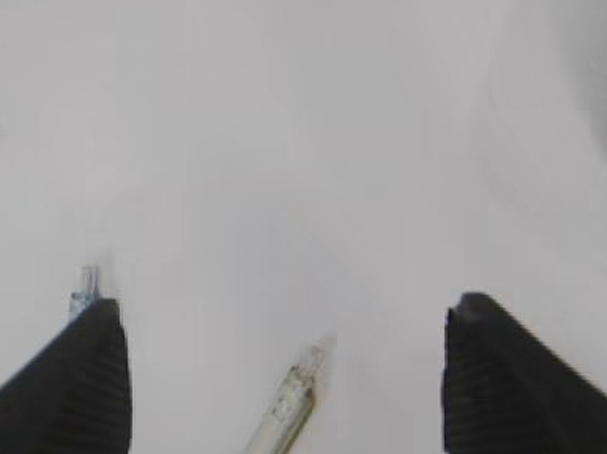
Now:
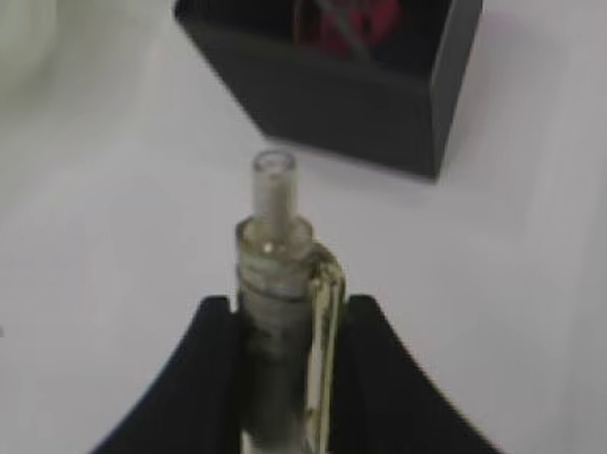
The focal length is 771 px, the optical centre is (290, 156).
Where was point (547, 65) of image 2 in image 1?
out of view
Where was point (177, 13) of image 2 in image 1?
out of view
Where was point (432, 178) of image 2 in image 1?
out of view
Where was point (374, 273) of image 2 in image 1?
out of view
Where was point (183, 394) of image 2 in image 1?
on the gripper
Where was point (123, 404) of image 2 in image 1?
[92, 27]
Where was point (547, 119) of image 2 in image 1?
out of view
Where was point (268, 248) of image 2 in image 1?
moved
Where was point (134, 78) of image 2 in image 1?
out of view
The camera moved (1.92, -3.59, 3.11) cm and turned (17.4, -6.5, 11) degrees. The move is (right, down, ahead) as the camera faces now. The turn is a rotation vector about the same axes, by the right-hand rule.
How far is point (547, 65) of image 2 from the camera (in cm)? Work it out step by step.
Match in image 1: out of view, so can't triangulate
Depth by eye ≈ 29.3 cm
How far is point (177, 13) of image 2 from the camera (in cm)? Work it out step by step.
Match in image 1: out of view, so can't triangulate
Depth by eye ≈ 20.4 cm
